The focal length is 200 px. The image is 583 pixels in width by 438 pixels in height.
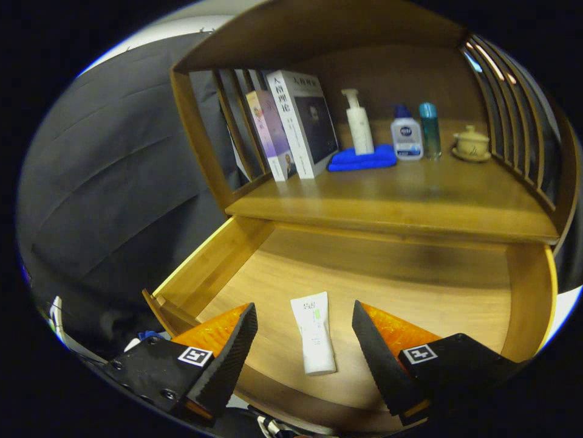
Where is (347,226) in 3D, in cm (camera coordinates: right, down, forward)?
(6.3, 1.0, 22.2)

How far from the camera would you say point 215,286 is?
1.101ft

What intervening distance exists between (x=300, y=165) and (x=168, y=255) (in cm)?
74.3

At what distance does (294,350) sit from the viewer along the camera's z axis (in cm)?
20.1

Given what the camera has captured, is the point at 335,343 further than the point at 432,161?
No

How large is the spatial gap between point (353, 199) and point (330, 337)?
0.214 metres

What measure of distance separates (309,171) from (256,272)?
244mm

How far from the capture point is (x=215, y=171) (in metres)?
0.351

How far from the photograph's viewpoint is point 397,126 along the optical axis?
0.310 m

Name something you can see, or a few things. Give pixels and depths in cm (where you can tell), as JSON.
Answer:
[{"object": "lidded cup", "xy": [472, 145]}, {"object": "countertop", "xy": [387, 201], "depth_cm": 22.9}, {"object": "pump bottle", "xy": [359, 125], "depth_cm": 35.7}, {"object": "white tube", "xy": [315, 333], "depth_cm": 20.9}, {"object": "blue cloth", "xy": [364, 159], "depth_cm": 35.4}]

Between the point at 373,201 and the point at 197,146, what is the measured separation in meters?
0.314

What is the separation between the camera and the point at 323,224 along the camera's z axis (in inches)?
9.58

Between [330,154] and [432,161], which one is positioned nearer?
[432,161]

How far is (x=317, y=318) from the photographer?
0.231m

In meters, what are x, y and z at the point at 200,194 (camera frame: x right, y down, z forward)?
(-0.400, -0.122, 0.801)

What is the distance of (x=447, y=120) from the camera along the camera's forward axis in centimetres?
30.4

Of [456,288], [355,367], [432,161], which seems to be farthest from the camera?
[432,161]

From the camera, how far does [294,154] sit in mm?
377
